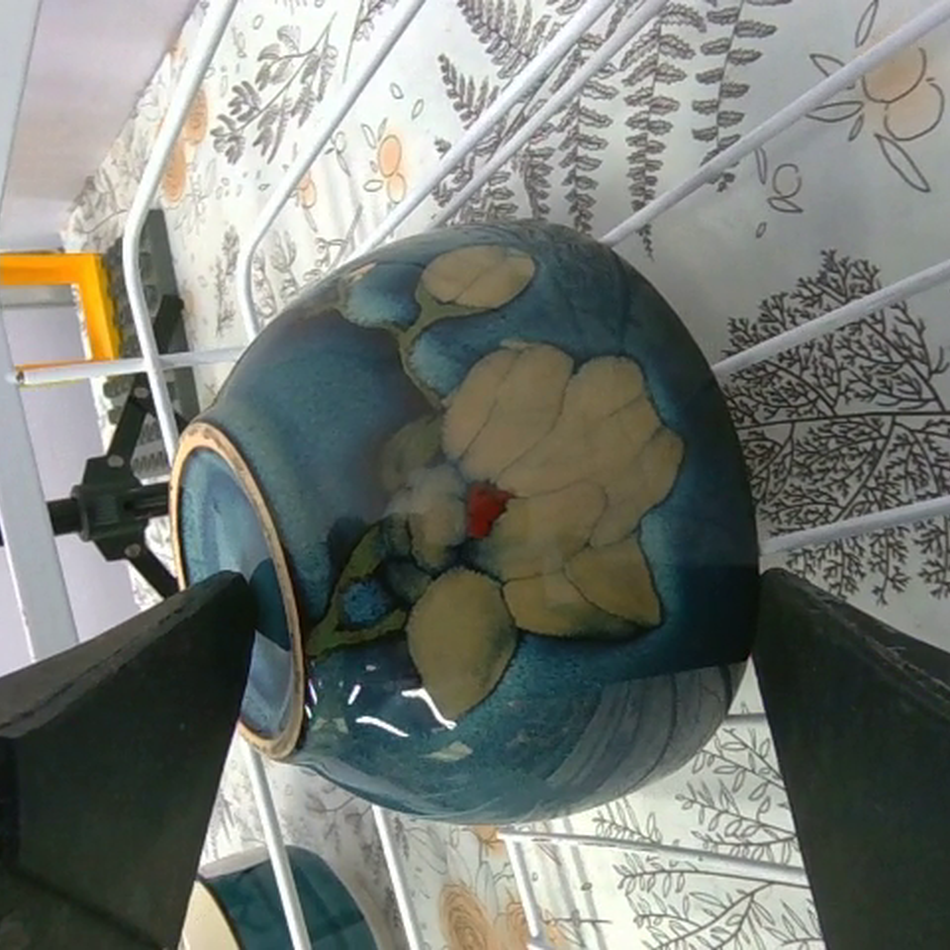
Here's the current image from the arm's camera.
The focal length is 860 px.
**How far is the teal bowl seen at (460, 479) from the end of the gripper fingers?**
3.0 cm.

